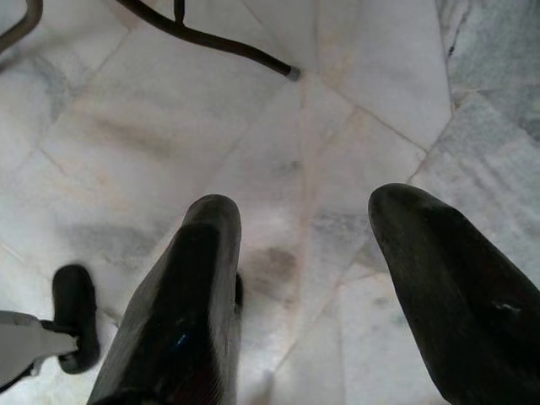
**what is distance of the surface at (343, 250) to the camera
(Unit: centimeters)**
64.3 centimeters

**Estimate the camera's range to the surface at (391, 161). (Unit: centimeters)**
66.1 centimeters

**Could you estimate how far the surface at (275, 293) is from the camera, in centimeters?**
63.7 centimeters

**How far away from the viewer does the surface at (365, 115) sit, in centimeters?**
67.0 centimeters

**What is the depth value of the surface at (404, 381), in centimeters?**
62.1 centimeters

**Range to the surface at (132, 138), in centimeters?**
66.7 centimeters

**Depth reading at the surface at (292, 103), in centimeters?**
67.2 centimeters

